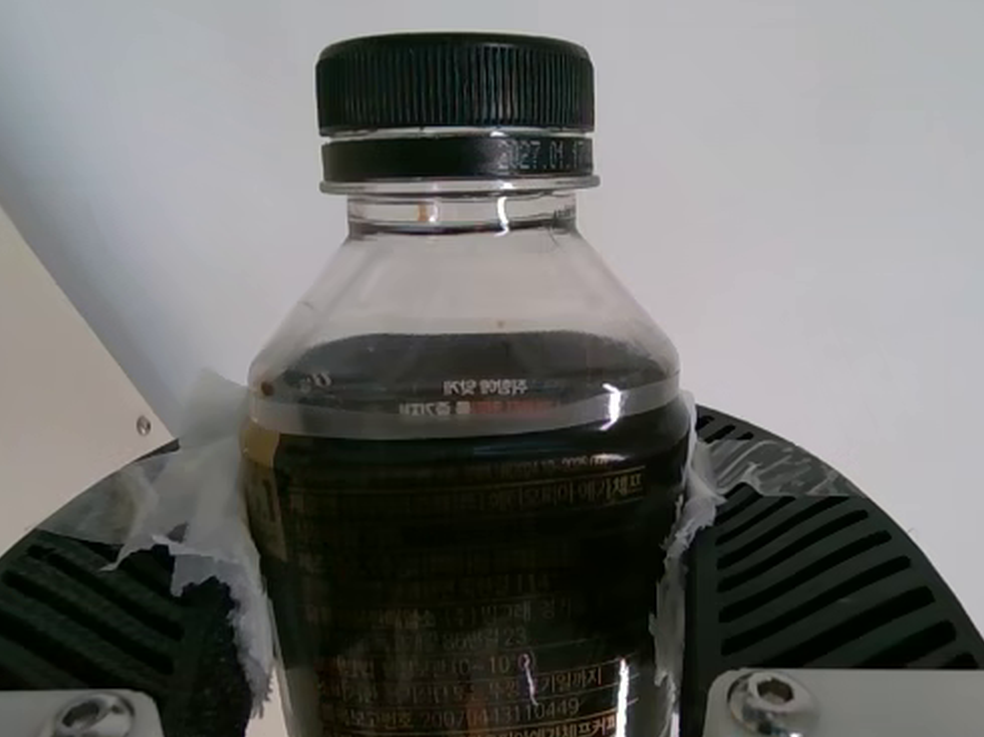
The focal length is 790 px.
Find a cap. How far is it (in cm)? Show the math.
Pixel: (464, 103)
Endpoints: (453, 32), (457, 176)
Apparent size = √((457 - 453)² + (176 - 32)²) = 144 px
Physical size ≈ 1.6 cm
Distance = focal length × physical size / apparent size = 790 × 1.6 / 144 = 8.8 cm
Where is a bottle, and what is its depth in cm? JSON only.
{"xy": [468, 424], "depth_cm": 8.8}
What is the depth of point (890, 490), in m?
0.728
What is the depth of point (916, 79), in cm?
47.9
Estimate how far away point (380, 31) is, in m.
0.467
